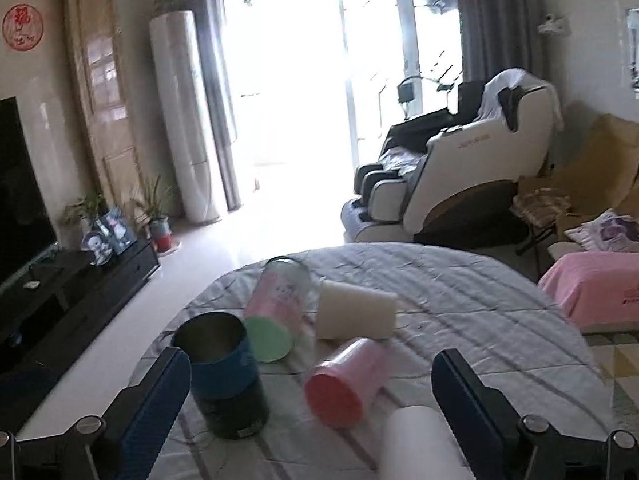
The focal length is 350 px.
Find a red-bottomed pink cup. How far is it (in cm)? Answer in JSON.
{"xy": [345, 383], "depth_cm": 27.4}
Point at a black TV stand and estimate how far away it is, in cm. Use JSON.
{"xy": [47, 298], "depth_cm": 124.3}
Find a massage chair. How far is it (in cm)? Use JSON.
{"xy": [459, 177], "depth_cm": 160.0}
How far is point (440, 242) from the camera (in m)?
1.80
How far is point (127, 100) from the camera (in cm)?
198.7
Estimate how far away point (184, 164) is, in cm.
248.1
